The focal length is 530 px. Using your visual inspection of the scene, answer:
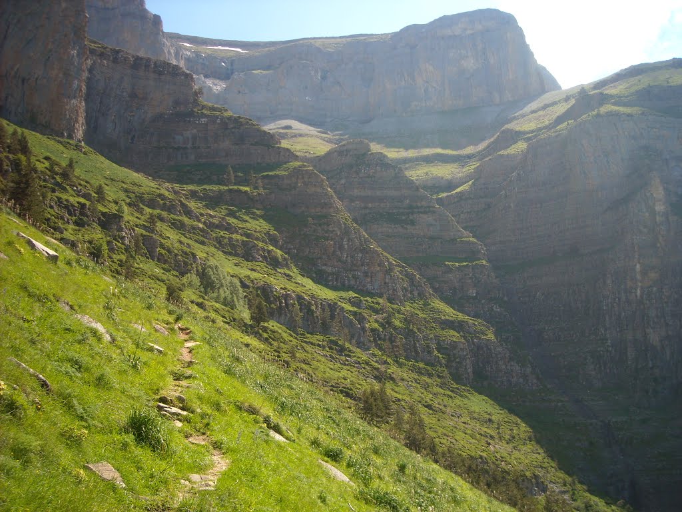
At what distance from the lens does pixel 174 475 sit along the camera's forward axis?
12844 millimetres

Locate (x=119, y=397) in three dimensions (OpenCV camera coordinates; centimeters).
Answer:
(-636, 405, 1511)

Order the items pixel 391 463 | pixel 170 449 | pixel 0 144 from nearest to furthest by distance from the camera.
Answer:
pixel 170 449 → pixel 391 463 → pixel 0 144

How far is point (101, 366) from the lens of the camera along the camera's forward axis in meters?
16.2

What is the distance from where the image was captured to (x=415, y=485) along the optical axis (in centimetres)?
2388

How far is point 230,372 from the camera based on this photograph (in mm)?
24359

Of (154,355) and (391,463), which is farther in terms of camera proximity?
(391,463)

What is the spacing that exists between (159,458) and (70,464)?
8.15ft

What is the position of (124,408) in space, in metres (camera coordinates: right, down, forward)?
(-5.97, 4.20, 14.53)

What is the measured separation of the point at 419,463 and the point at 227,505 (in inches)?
839

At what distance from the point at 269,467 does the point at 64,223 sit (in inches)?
2683

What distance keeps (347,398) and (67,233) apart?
43.9 metres

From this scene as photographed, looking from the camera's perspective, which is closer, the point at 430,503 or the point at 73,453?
the point at 73,453

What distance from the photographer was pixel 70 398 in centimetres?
1321

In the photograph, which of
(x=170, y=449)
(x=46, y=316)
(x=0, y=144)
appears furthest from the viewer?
(x=0, y=144)

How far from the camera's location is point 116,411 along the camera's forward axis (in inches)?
557

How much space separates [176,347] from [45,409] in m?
12.3

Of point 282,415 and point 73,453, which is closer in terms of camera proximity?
point 73,453

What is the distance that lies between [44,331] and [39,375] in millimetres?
3622

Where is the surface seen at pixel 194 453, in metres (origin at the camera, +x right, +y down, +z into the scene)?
(-3.96, 5.35, 14.25)

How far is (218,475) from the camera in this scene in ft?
45.2

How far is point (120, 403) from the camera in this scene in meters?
14.7

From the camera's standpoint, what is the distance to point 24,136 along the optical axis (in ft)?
252
